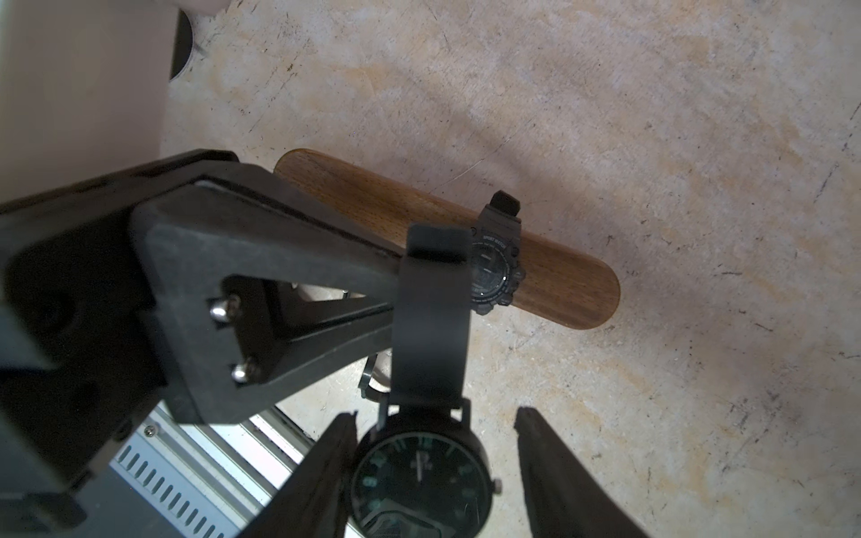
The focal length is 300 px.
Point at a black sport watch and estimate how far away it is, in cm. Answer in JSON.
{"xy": [494, 271], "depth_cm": 19.1}
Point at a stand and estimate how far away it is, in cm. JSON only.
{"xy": [559, 284], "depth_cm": 20.7}
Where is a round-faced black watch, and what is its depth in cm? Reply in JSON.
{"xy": [421, 485], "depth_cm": 7.8}
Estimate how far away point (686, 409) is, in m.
0.281
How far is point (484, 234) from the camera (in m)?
0.187
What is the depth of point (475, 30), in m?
0.299
